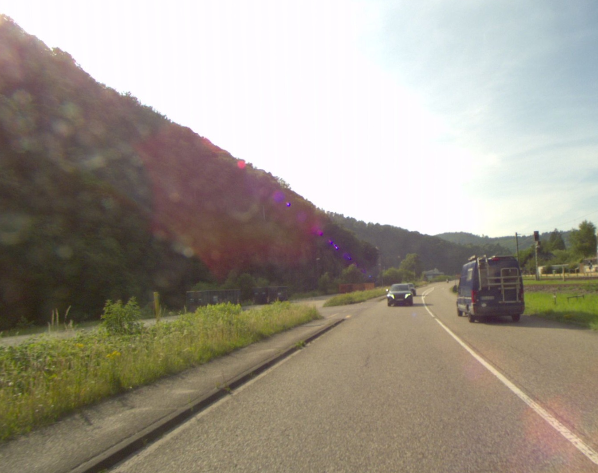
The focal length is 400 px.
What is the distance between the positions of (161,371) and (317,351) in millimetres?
4141

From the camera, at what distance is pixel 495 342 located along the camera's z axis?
32.5 feet

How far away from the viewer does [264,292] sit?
62858 mm

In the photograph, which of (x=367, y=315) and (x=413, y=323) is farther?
(x=367, y=315)

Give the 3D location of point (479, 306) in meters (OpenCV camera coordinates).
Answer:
(6.04, 2.28, 12.32)

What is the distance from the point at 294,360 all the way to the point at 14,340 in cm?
2666

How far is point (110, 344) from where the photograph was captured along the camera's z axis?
8441 millimetres

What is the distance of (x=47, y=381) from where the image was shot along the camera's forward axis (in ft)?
21.4

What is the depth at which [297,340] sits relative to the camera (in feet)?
40.1

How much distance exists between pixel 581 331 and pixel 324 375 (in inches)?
348

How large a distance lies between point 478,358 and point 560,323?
23.8 ft

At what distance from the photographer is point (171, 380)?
7.40 meters

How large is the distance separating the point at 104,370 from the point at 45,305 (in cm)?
8902

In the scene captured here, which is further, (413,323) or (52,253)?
(52,253)

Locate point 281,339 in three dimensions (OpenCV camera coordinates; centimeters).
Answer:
(-41, 323, 1271)

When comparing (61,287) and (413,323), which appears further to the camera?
(61,287)

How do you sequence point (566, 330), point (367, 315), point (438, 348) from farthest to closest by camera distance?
1. point (367, 315)
2. point (566, 330)
3. point (438, 348)

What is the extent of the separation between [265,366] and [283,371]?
1.34 ft

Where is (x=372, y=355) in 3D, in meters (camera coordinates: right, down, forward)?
(1.85, 2.88, 9.44)

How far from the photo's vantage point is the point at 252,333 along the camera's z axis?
475 inches

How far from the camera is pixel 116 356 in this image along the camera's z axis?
24.8 ft

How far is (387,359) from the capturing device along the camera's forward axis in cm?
854

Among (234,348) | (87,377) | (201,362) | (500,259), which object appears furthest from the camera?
(500,259)
